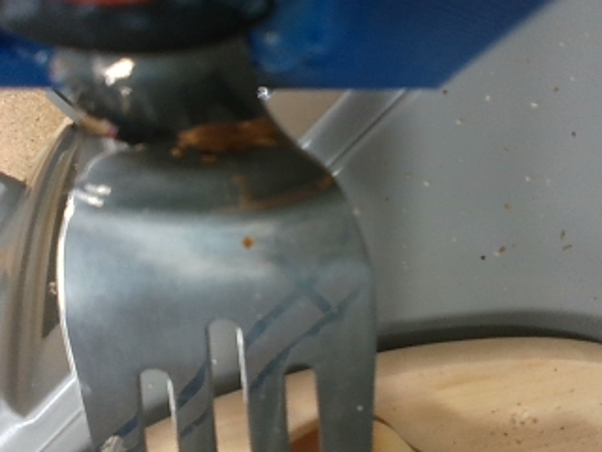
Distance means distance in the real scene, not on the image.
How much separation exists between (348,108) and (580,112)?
0.168ft

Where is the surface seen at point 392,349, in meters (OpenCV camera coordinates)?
(0.022, 0.034, 0.156)

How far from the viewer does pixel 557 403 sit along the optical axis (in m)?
0.147

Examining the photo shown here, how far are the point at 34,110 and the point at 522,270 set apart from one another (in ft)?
1.065

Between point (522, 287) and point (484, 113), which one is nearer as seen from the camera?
point (484, 113)

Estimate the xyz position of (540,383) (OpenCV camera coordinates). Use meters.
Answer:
(0.057, 0.039, 0.142)

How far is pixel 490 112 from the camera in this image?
12.6 centimetres

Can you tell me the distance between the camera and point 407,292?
0.148 meters

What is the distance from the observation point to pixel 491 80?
12.2cm

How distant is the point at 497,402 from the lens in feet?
0.473

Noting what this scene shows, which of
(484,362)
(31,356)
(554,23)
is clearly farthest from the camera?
(31,356)

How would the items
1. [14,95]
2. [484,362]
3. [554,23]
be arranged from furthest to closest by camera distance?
[14,95] > [484,362] > [554,23]

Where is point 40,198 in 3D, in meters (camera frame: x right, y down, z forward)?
(-0.115, -0.011, 0.247)

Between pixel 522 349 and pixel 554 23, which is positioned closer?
pixel 554 23

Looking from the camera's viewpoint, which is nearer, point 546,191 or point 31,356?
point 546,191

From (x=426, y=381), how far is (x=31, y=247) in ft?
0.514

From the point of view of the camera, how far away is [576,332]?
160 millimetres

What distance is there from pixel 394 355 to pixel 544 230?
0.157 feet

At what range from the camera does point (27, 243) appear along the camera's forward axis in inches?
8.71

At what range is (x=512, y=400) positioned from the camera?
0.144 metres

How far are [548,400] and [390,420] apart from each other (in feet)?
0.132

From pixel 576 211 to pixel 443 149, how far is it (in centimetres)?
3.9

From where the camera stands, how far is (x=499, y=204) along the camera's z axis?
137 millimetres
